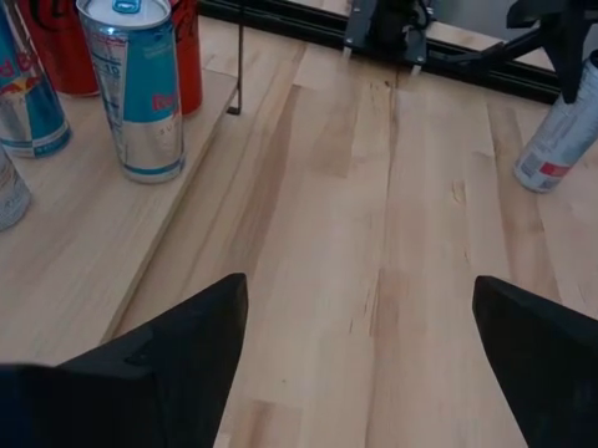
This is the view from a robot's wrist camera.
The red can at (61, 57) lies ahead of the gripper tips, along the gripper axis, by 11 in.
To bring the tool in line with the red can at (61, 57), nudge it left.
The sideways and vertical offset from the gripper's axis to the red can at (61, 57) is 10 in to the left and 3 in up.
